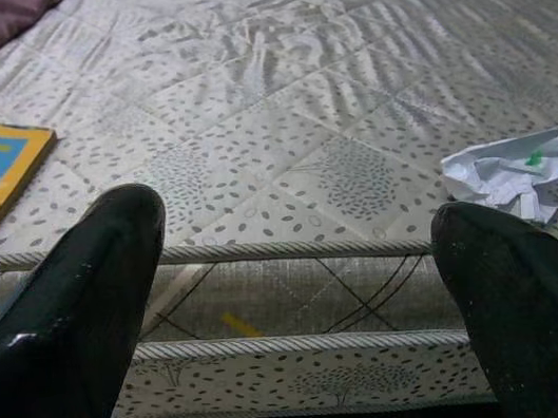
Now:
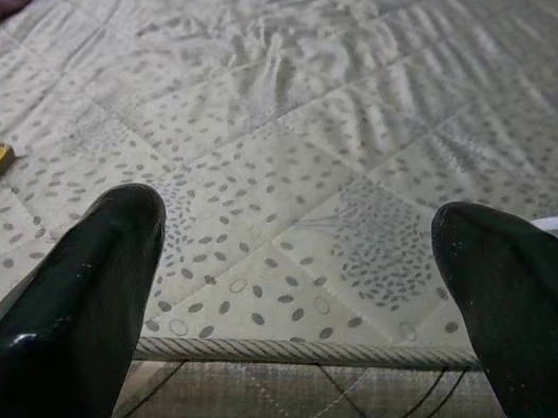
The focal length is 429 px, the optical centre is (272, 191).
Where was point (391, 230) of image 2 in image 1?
[364, 169]
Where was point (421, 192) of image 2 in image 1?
[385, 142]
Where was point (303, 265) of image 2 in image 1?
[298, 196]
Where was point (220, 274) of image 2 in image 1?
[236, 206]
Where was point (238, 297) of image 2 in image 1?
[252, 220]
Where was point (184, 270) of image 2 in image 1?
[207, 205]
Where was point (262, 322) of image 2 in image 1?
[271, 234]
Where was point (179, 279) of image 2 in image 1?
[205, 211]
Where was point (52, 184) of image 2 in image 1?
[92, 155]
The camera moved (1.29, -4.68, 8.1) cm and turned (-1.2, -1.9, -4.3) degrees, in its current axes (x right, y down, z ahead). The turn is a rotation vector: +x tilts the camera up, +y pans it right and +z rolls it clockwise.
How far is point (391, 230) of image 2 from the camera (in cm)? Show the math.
Same point in image 1: (364, 169)
Lens distortion: small
Corrected for the turn = (364, 169) rotated by (1.2, 1.9, 4.3) degrees = (381, 167)
Parallax in y = 167 - 230 = -63 px
Pixels from centre = 167 - 191 = -24 px
Depth = (focal length * move down - pixels from centre * move ahead) / parallax = (429 * (-4.68) - (-24) * 8.1) / (-63) = (-2007.72 - (-194.4)) / (-63) = -1813.32 / (-63) = 28.8 cm
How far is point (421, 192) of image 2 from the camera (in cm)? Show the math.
Same point in image 1: (385, 142)
Lens distortion: small
Corrected for the turn = (385, 142) rotated by (1.2, 1.9, 4.3) degrees = (404, 142)
Parallax in y = 142 - 192 = -50 px
Pixels from centre = 142 - 191 = -49 px
Depth = (focal length * move down - pixels from centre * move ahead) / parallax = (429 * (-4.68) - (-49) * 8.1) / (-50) = (-2007.72 - (-396.9)) / (-50) = -1610.82 / (-50) = 32.2 cm
